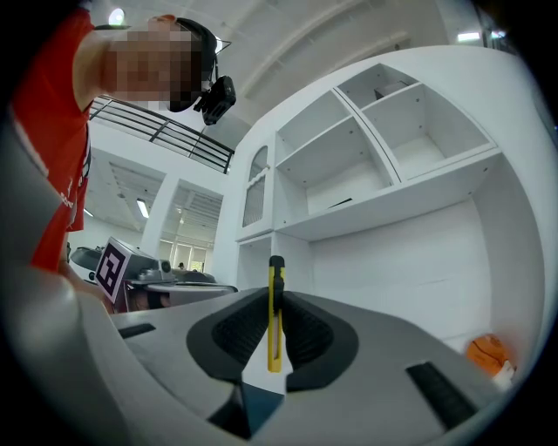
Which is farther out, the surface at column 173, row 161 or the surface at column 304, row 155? the surface at column 173, row 161
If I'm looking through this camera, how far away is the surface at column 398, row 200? 24.6 cm
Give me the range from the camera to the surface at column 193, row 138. 205.1 cm
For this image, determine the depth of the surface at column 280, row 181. 57.2 cm
